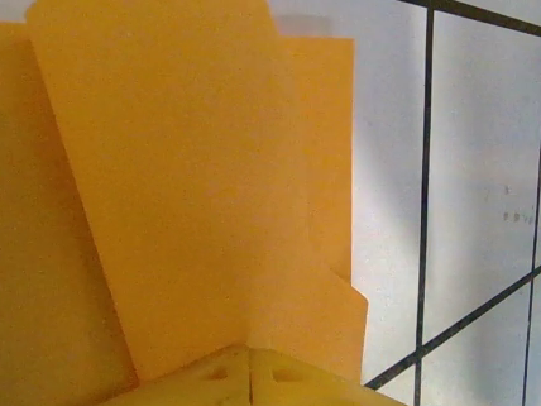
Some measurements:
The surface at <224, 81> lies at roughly 3.1 in from the camera.
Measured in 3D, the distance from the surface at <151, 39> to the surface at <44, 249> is 1.3 in.
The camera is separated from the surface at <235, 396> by 2.9 in.
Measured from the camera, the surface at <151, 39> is 2.7 in away.
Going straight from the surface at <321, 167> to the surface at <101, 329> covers 2.2 in.
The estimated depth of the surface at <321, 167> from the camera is 4.2 in.
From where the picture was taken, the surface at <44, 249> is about 2.6 in away.
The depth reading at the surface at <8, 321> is 2.5 in.
